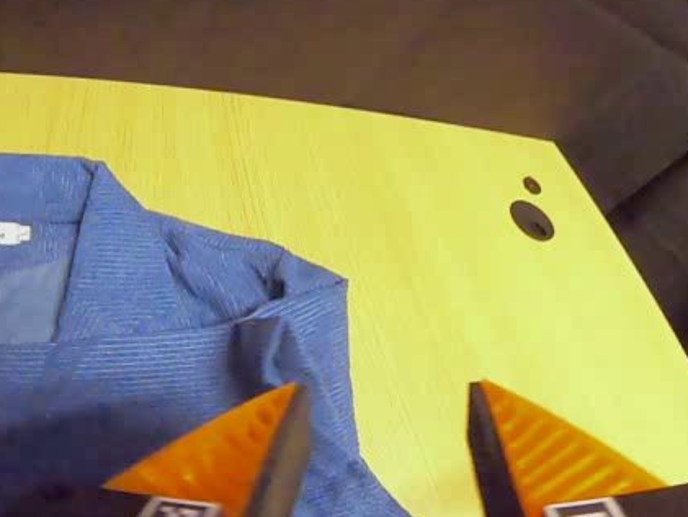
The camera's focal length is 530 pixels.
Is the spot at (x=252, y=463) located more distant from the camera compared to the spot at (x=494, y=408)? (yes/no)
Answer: no
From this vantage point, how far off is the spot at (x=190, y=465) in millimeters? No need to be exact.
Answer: approx. 100 millimeters
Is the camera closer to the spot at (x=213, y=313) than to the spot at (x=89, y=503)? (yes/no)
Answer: no
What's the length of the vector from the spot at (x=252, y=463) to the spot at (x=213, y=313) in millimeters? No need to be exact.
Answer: approx. 196 millimeters
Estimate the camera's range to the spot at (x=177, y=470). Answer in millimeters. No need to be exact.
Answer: approx. 98 millimeters
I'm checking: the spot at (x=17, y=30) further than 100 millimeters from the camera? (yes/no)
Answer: yes
